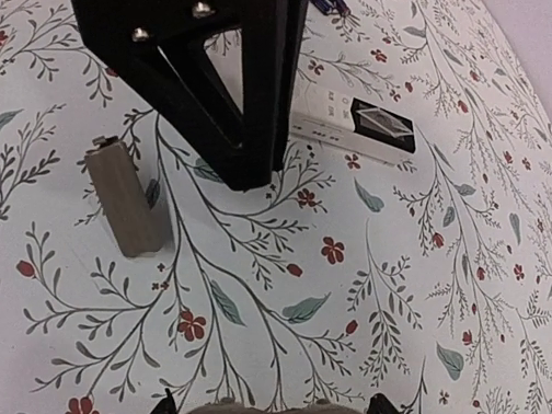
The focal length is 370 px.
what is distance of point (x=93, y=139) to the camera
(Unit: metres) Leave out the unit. 0.195
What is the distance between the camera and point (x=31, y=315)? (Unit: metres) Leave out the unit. 0.151
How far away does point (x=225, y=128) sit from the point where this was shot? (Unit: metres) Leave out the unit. 0.129
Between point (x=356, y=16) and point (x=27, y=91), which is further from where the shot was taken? point (x=356, y=16)
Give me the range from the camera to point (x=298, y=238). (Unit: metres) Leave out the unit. 0.219
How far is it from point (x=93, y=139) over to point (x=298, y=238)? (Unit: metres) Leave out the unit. 0.133
